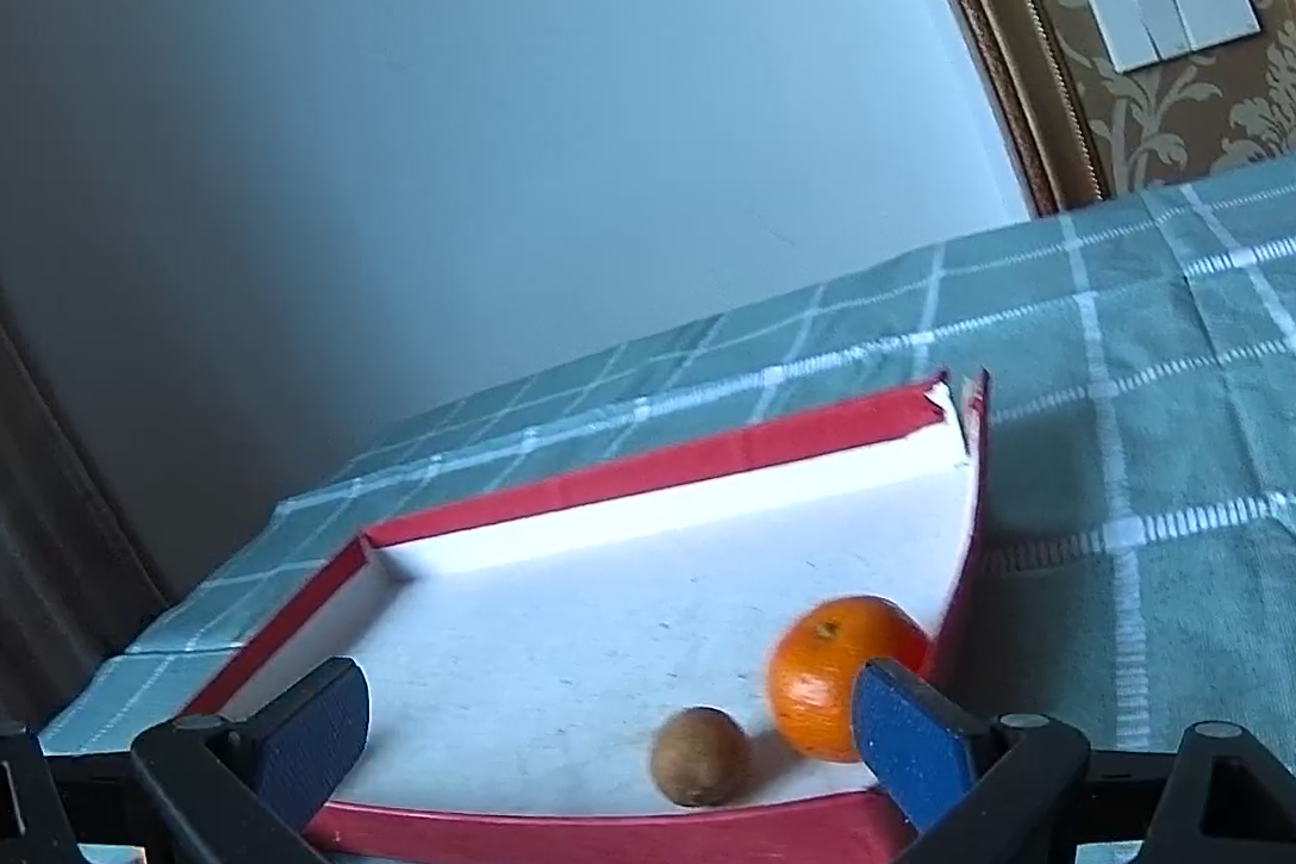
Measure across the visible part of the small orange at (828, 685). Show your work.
Physical size ≈ 4.3 cm
Opposite edges: (788, 743), (887, 601)
Size in pixels = sqrt((887 - 788)^2 + (743 - 601)^2) = 173 px
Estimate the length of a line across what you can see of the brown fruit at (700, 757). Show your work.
Physical size ≈ 2.6 cm
Opposite edges: (650, 757), (749, 757)
Size in pixels = 749 - 650 = 99 px
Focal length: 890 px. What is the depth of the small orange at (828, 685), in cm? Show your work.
Depth = focal length * physical size / size in pixels = 890 * 4.3 / 173 = 22.1 cm
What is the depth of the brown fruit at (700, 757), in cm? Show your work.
Depth = focal length * physical size / size in pixels = 890 * 2.6 / 99 = 23.4 cm
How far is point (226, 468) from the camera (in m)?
1.10
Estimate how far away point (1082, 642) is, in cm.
21.3
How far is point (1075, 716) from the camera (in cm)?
19.2
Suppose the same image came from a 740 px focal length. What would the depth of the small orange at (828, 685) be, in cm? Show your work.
Depth = focal length * physical size / size in pixels = 740 * 4.3 / 173 = 18.4 cm
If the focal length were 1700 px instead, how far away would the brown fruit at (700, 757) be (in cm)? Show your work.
Depth = focal length * physical size / size in pixels = 1700 * 2.6 / 99 = 44.6 cm
